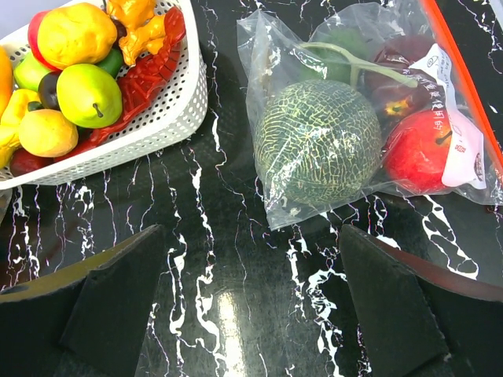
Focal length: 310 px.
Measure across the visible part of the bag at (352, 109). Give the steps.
Real size ~ 22.4 cm
Endpoints: (249, 121), (477, 96)
Apparent size = sqrt((477 - 249)**2 + (121 - 96)**2) = 229 px
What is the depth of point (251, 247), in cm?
36.7
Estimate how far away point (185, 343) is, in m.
0.367
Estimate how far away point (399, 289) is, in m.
0.089
